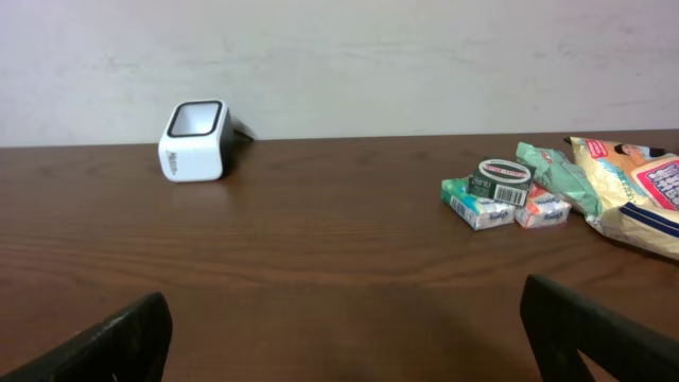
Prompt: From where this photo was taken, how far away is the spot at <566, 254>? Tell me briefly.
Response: 13 in or so.

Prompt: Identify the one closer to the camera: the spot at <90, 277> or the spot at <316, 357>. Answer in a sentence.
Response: The spot at <316, 357> is closest.

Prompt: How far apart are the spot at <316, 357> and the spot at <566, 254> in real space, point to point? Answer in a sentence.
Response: They're about 10 in apart.

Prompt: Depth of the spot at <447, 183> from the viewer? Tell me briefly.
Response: Looks like 17 in.

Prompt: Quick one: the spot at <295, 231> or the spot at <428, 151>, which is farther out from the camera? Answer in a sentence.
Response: It's the spot at <428, 151>.

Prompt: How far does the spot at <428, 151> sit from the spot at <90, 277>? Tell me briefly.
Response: Looks like 19 in.

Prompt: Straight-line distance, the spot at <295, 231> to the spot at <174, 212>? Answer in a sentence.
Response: They're about 7 in apart.

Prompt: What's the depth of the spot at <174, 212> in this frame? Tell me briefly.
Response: 17 in, roughly.

